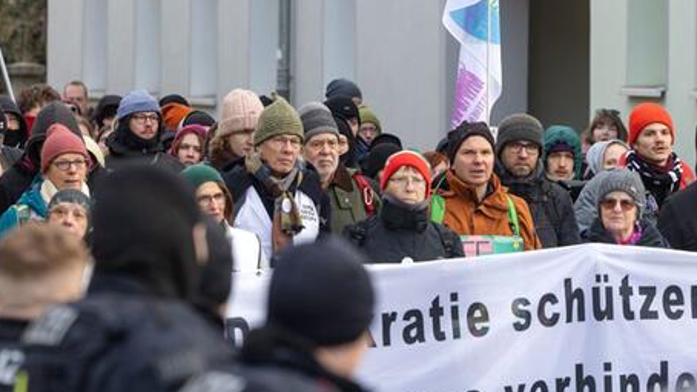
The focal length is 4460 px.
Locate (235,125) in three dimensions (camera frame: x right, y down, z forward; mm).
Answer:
(-529, -332, 20917)

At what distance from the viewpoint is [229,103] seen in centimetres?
2142

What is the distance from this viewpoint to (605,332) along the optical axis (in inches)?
710

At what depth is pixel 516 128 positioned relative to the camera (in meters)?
20.6

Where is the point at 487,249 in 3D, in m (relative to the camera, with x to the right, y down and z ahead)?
(0.59, 0.23, 18.86)

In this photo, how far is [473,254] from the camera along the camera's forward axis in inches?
742

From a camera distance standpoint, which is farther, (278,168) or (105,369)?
(278,168)

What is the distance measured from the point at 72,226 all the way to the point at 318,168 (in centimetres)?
360

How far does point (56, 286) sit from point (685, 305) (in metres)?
8.37

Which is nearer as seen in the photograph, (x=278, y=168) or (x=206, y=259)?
(x=206, y=259)

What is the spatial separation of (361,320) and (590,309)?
971 cm

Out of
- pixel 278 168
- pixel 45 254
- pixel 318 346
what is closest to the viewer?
pixel 318 346

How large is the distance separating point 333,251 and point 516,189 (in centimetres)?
1187

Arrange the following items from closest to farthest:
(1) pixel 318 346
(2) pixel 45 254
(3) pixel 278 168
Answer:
(1) pixel 318 346
(2) pixel 45 254
(3) pixel 278 168

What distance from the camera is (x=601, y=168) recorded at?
25701 mm

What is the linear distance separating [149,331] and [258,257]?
8.44 meters

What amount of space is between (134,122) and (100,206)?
13686 millimetres

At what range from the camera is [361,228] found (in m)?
18.2

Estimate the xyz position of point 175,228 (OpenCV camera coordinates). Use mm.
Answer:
(-360, 67, 9284)

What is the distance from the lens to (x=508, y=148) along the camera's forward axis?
67.0 feet

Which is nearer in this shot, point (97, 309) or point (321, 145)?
point (97, 309)

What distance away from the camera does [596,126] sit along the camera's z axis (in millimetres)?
29681

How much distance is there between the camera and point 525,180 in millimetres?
20328
